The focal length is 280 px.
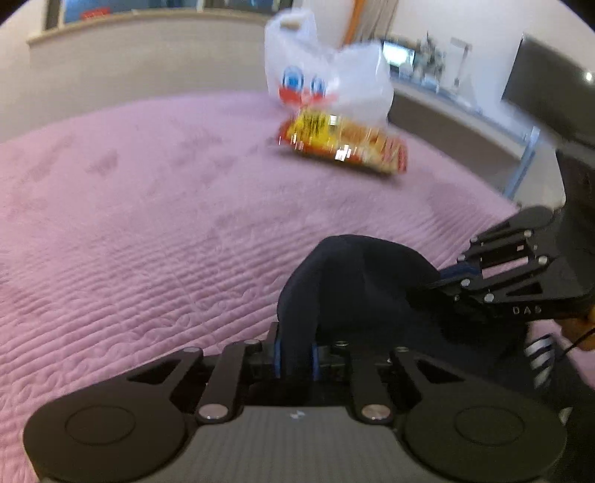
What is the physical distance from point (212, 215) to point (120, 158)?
25.4 centimetres

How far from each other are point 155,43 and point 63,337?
4.981 feet

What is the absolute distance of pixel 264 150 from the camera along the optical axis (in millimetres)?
488

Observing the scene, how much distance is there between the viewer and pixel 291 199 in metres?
0.380

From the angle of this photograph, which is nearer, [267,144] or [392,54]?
[267,144]

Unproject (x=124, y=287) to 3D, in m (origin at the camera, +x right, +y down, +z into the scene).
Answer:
(-0.162, 0.025, 0.226)

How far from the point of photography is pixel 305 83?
65.3cm

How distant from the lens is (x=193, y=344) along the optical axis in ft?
0.673

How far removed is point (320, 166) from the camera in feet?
1.553

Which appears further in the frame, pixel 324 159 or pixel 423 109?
pixel 423 109

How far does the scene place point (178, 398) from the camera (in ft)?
0.215

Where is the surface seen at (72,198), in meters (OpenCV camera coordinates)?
(-0.325, -0.092, 0.300)

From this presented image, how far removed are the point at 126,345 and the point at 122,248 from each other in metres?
0.118

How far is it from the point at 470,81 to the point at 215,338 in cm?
209.4

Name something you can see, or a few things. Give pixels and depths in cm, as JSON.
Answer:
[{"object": "white plastic bag", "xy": [327, 71], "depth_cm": 69.2}]

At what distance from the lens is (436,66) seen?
4.611 ft

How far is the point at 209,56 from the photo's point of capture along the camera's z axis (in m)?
1.180
